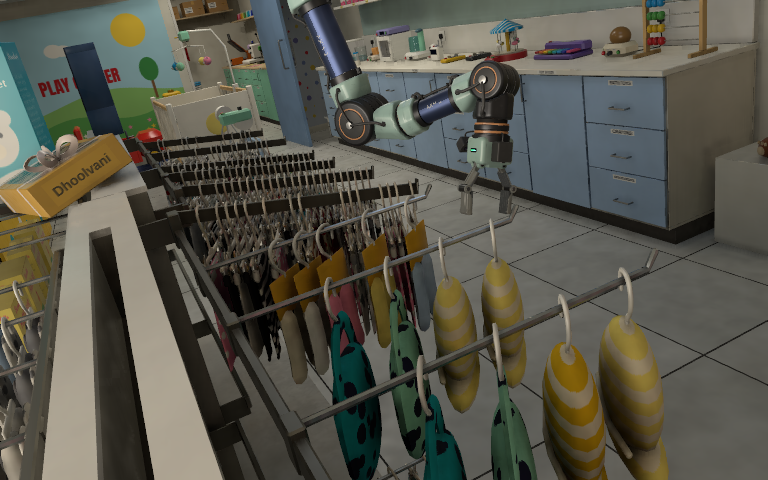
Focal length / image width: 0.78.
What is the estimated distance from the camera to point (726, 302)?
241.6 cm

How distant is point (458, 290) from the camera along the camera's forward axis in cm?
79.8

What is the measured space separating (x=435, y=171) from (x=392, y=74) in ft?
2.87

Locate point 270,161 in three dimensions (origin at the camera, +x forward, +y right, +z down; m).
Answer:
(1.905, -0.358, -0.247)

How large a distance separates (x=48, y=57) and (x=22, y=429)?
683.0 cm

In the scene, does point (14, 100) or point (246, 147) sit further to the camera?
point (246, 147)

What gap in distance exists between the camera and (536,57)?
12.133ft

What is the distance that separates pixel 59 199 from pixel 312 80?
22.177ft

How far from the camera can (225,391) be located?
230.1 centimetres

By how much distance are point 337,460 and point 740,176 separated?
2157mm

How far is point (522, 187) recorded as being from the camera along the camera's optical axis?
385.5 centimetres

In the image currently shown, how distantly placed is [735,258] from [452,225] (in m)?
1.57

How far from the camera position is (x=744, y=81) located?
9.470 feet

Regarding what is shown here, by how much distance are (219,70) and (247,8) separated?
1.27m

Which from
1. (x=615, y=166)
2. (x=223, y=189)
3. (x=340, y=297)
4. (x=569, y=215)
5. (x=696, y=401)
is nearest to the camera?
(x=340, y=297)

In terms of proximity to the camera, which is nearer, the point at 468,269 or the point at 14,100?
the point at 14,100

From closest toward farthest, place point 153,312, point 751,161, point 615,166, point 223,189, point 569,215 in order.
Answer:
point 153,312
point 223,189
point 751,161
point 615,166
point 569,215

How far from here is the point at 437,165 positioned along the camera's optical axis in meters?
4.79

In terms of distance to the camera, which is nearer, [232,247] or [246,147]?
[232,247]

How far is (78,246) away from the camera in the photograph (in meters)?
0.86

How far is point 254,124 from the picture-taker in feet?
16.25

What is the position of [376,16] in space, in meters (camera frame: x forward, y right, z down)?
(6.258, -0.078, -2.313)

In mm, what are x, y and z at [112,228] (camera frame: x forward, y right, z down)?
(920, -413, -17)
